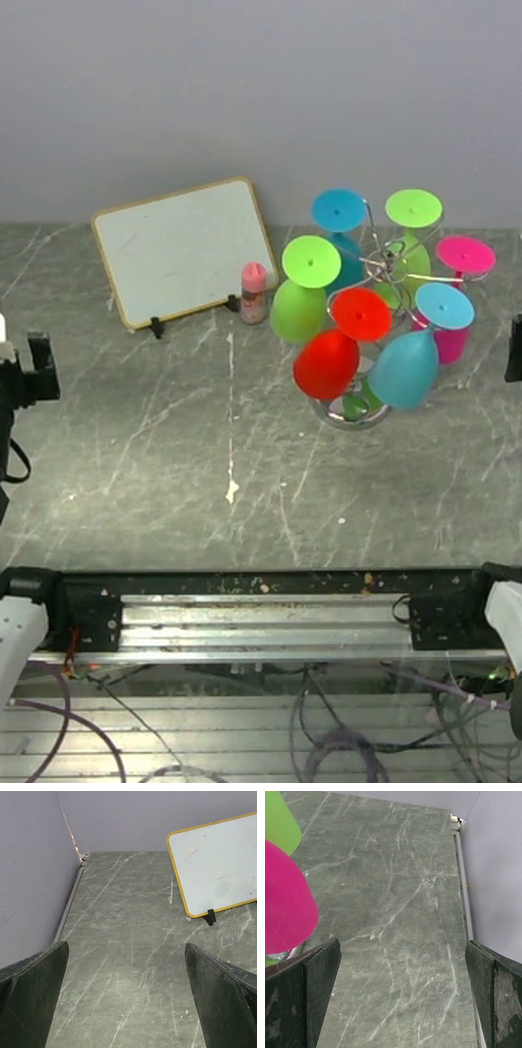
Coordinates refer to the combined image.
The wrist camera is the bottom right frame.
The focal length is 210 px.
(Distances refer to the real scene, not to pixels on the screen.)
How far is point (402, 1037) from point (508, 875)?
349 mm

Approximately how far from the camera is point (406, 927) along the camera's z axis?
17.13 inches

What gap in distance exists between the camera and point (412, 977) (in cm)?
39.8

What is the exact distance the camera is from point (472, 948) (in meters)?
0.125

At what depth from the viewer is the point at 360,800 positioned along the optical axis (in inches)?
21.82

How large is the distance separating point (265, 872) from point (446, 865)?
424mm

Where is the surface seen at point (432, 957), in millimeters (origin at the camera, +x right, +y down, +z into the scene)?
(79, 77, 417)

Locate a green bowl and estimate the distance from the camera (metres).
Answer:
(265, 818), 0.220 metres

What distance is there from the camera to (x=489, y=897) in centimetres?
44.5

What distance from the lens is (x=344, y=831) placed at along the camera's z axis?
511 millimetres

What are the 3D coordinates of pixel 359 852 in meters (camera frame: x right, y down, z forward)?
(-0.078, -0.154, 0.493)

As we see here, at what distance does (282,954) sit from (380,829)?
359 millimetres

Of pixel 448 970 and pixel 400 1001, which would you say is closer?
pixel 400 1001

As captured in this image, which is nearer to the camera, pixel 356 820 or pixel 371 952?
pixel 371 952

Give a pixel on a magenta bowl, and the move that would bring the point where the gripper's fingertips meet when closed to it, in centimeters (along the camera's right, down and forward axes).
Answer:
(268,898), offset (-10.5, -3.2, 1.8)

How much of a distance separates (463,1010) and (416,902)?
9.28 inches

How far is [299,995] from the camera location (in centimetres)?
9.9

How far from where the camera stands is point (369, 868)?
479 mm

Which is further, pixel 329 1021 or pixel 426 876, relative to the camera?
pixel 426 876
